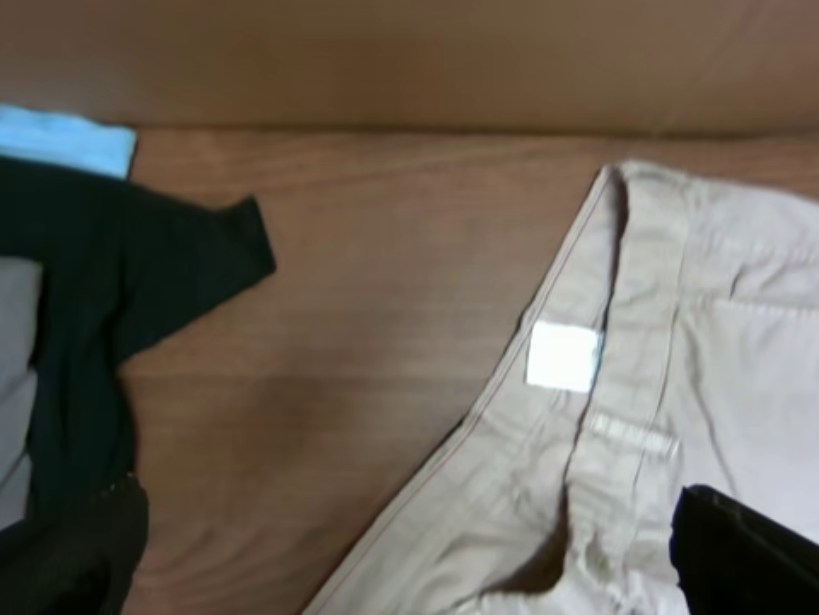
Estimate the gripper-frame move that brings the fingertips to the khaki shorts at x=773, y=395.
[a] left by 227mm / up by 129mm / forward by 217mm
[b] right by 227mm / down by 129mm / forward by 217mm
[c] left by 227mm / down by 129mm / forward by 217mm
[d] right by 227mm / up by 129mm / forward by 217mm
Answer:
b
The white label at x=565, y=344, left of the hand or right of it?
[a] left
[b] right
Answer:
b
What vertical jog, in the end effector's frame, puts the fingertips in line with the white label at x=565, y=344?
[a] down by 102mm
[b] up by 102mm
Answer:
a
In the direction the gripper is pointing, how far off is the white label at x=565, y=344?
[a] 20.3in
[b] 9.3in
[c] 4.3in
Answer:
b
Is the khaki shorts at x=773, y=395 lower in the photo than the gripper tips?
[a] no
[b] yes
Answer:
a
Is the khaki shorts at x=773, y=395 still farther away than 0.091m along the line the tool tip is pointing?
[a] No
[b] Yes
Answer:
b
